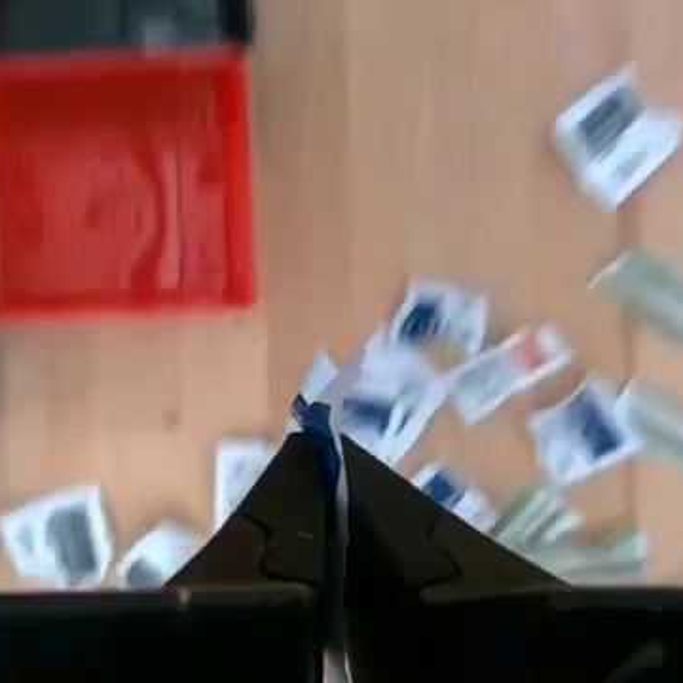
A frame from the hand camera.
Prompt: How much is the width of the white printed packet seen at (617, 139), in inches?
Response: 2.1

